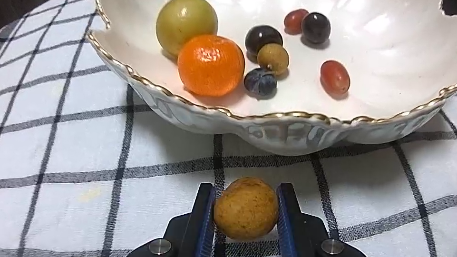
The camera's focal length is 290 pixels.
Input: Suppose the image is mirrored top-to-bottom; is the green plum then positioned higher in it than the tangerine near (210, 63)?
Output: no
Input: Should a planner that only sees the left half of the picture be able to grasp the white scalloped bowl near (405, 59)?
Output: no
